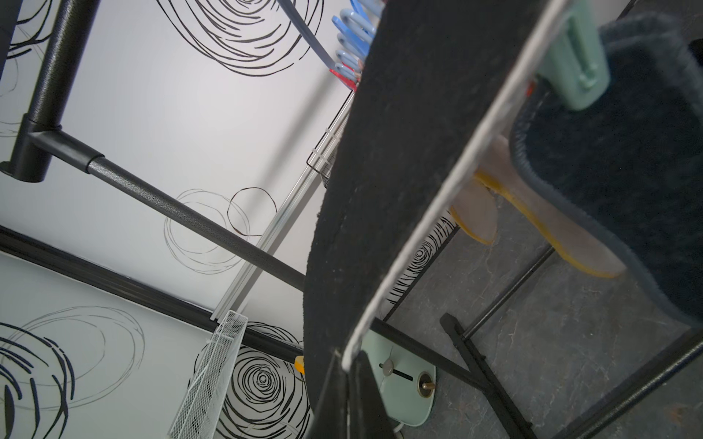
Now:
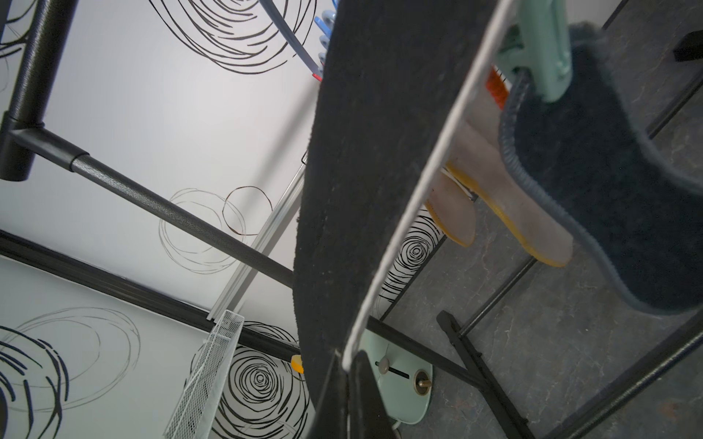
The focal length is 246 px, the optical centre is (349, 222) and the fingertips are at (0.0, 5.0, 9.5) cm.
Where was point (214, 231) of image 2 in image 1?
[224, 232]
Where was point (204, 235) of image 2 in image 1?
[214, 236]
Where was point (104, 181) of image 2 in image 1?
[118, 182]
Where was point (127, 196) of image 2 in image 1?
[141, 197]
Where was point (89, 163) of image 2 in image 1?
[105, 165]
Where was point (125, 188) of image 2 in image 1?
[139, 190]
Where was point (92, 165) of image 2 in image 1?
[107, 167]
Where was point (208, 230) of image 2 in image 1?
[219, 231]
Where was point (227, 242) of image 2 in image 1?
[235, 243]
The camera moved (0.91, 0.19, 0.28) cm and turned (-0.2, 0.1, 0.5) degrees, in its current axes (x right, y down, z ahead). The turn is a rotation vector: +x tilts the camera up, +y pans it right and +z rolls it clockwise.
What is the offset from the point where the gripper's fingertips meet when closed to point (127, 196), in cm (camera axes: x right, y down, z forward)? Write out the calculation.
Same point in image 1: (141, 197)
Lens distortion: small
With the camera's turn undone = (141, 197) rotated by (0.2, -0.1, -0.5) degrees = (140, 198)
Parallax in x = 140 - 127 = 13 px
Pixels from centre = 140 - 349 = -209 px
Depth = (focal length * move right - pixels from centre * move ahead) / parallax = (246 * 0.91 - (-209) * 0.28) / 13 = (223.86 - (-58.52)) / 13 = 282.38 / 13 = 21.7 cm
Right of the camera = (x - centre x) * depth / focal length = (127 - 349) * 21.7 / 246 = -19.6 cm
Down from the camera = (y - centre y) * depth / focal length = (196 - 222) * 21.7 / 246 = -2.3 cm
From the fingertips = (right, down, depth) - fingertips = (-19.6, -2.3, 21.7) - (0.0, 5.0, 9.5) = (-19.6, -7.3, 12.2) cm
If I closed now, would that point be between the fingertips? no
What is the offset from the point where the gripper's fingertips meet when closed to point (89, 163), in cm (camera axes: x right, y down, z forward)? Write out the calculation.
Same point in image 1: (105, 165)
Lens distortion: small, but non-square pixels can throw off triangulation
Depth by eye ≈ 20.7 cm
Right of the camera ≈ -22.0 cm
Down from the camera ≈ -4.7 cm
From the fingertips = (right, down, depth) - fingertips = (-22.0, -4.7, 20.7) - (0.0, 5.0, 9.5) = (-22.0, -9.7, 11.2) cm
If I closed now, would that point be between the fingertips? no
